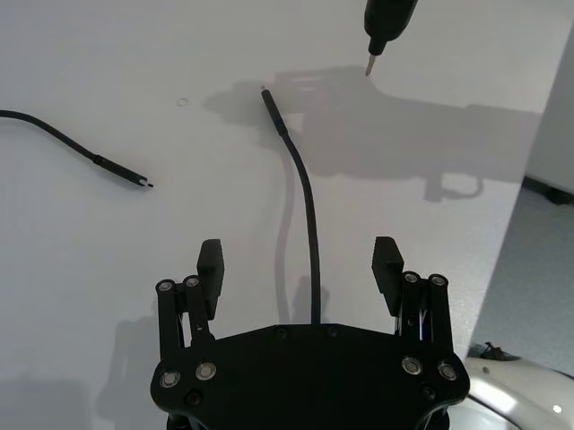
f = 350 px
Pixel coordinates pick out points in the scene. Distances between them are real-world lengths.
What's the length of the vector from the spot at (314, 239) to the spot at (343, 243)? No need to be exact. 18 mm.
Say which is more distant from the camera: the spot at (55, 225) or the spot at (460, 224). The spot at (460, 224).
From where the camera is, is the spot at (164, 335) the more distant one compared to the spot at (251, 188)? Write 1 for yes and 0 for no. 0
Find the distance between the spot at (157, 137) and the camera. No need to be exact. 237 mm.
